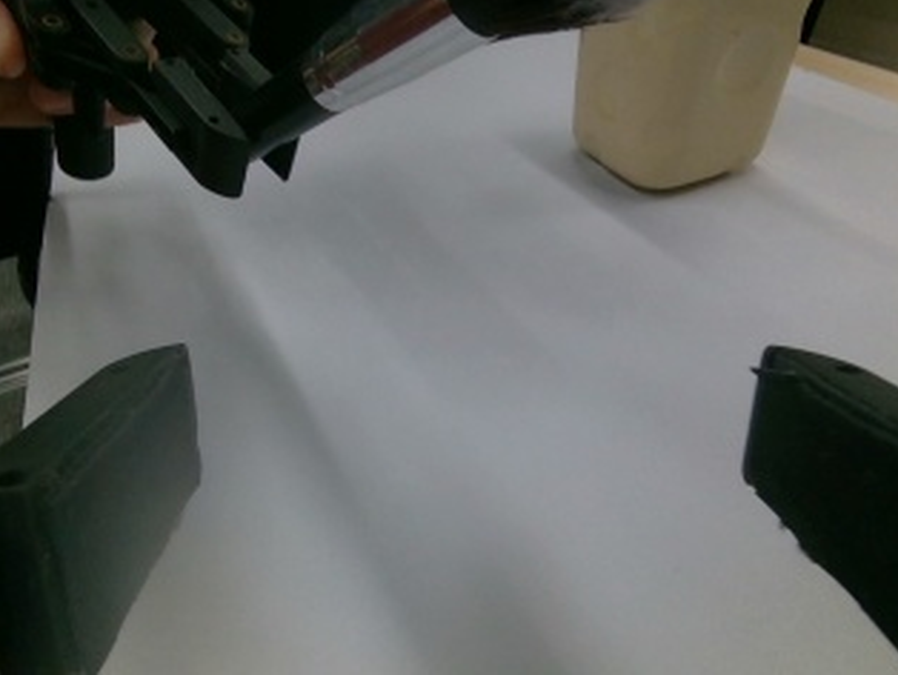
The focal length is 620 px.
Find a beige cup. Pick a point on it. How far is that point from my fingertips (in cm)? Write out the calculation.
Where the fingertips would meet: pixel (465, 367), depth ~ 11.2 cm
Beige cup: pixel (682, 81), depth ~ 27.5 cm
Forward = object depth - fingertip depth = 27.5 - 11.2 = 16.3 cm
Right of the fingertips ~ 10.9 cm
Down from the fingertips ~ -11.8 cm
Total distance = sqrt(forward**2 + right**2 + down**2) = sqrt(16.3**2 + 10.9**2 + (-11.8)**2) = 22.9 cm
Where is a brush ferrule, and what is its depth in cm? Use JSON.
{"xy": [376, 61], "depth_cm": 12.5}
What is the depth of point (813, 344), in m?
0.229
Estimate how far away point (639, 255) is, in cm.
28.0
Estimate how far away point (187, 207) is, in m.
0.348
